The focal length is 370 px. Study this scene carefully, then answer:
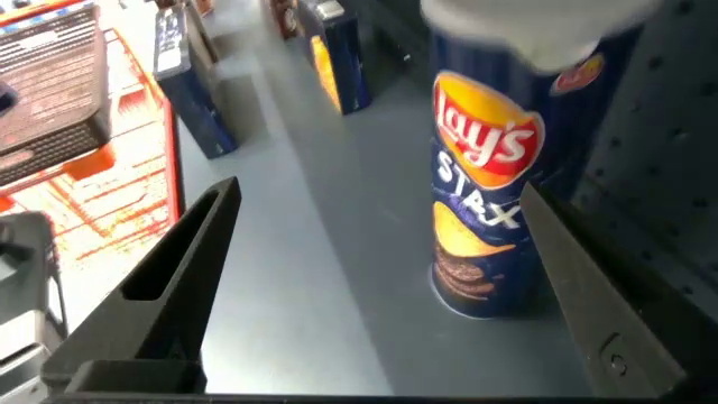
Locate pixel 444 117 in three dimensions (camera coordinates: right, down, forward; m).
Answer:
(0.036, -0.034, 0.152)

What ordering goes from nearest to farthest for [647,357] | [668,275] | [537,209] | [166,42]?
[647,357]
[537,209]
[668,275]
[166,42]

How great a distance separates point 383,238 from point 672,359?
25.2 cm

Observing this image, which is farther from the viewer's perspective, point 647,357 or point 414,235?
point 414,235

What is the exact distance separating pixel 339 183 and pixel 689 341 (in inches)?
12.15

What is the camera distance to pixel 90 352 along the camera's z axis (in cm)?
6.5

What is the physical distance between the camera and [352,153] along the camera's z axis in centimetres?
38.5

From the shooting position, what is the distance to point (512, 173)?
153 mm

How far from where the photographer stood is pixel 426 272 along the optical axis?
0.288 metres

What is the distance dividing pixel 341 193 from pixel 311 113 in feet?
0.426

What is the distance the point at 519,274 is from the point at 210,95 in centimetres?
31.7

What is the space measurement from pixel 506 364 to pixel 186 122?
13.48 inches

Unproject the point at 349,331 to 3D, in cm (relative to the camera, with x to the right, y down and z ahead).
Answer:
(-0.6, 9.5, 26.8)

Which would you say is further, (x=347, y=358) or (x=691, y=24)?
(x=347, y=358)

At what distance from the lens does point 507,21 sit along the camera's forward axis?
11.2 cm

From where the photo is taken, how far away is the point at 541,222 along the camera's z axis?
108mm

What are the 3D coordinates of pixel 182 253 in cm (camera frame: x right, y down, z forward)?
(-4.4, 1.3, 9.3)

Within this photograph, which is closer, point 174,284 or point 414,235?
point 174,284

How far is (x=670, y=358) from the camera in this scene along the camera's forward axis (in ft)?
0.211

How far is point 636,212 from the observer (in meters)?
0.218

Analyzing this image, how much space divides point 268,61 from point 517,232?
0.441 metres

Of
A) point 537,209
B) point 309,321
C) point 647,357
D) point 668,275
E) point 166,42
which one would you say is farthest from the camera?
point 166,42

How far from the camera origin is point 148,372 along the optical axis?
6.2 cm
